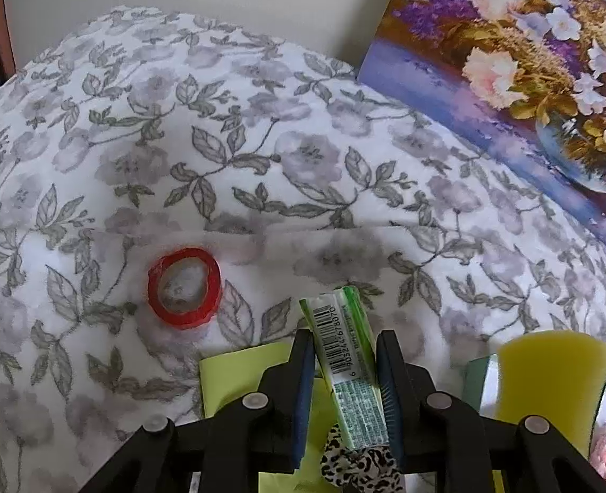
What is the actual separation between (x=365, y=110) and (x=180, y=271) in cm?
27.5

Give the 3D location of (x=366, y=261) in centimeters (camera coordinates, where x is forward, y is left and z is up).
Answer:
(26.7, -5.3, -1.2)

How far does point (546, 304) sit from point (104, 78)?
598mm

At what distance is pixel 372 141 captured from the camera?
1.105ft

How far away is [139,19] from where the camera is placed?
403 millimetres

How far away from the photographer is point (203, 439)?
0.071 metres

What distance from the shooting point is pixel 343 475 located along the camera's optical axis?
0.157 metres

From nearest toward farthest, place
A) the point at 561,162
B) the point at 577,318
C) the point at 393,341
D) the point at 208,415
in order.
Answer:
the point at 393,341
the point at 208,415
the point at 577,318
the point at 561,162

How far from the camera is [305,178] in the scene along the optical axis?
0.973 ft

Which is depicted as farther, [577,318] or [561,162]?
[561,162]

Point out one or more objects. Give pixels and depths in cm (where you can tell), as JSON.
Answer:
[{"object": "yellow-green cloth", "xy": [232, 383], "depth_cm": 20.0}, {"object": "green tissue pack", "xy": [344, 343], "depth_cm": 12.1}, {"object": "red ring", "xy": [184, 289]}, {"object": "leopard-print scrunchie", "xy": [370, 487], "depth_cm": 14.9}, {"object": "floral bedcover", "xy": [78, 189], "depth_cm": 25.1}]

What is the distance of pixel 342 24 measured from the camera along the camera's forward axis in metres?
0.391

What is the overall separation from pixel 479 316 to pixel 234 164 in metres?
0.265

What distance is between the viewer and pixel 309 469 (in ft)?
0.598

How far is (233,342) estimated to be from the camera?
22.0 cm

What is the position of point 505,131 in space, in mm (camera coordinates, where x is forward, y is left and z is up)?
(341, -255, 151)

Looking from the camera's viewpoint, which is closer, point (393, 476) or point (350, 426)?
point (350, 426)
